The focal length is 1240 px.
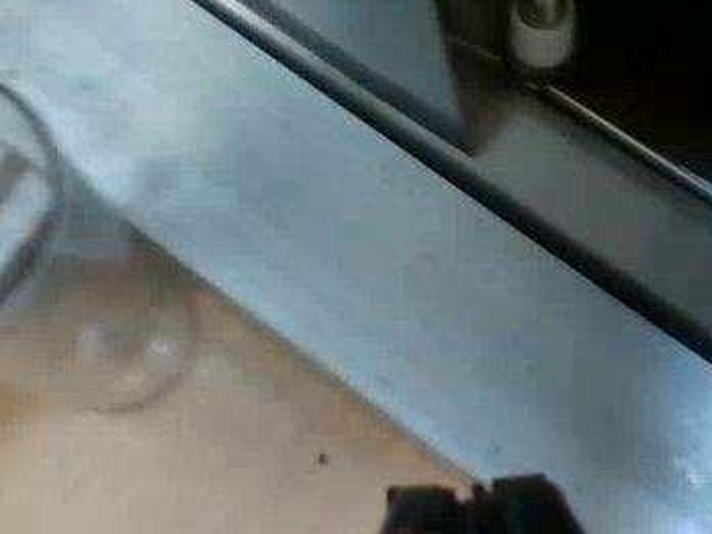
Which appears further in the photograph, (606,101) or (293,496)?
(293,496)

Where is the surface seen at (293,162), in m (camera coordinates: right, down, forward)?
(-0.014, -0.024, 0.285)

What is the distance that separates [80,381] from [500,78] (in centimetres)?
11.7

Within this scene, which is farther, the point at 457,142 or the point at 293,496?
the point at 293,496

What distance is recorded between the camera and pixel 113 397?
313mm

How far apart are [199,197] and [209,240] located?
0.011 meters

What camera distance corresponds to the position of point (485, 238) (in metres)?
0.274

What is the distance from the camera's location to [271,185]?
0.932 feet

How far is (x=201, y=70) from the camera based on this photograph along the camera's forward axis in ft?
0.964

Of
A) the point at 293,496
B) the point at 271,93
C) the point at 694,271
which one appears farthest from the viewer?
the point at 293,496

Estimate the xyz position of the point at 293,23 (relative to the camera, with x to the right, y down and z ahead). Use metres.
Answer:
(-0.014, -0.057, 0.294)

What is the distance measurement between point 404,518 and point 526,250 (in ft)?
0.564

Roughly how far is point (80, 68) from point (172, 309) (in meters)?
0.062

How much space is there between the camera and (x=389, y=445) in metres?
0.316

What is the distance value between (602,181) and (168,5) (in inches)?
4.34

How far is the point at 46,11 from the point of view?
302mm

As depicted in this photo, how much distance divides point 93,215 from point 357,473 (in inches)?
4.04

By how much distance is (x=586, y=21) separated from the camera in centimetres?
27.8

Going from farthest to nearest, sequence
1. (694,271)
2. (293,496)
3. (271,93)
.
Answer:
(293,496), (271,93), (694,271)

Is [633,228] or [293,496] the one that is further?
[293,496]

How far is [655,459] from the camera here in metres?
0.257

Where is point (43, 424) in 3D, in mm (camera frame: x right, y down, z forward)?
(-81, 41, 329)

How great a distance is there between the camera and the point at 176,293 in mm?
315
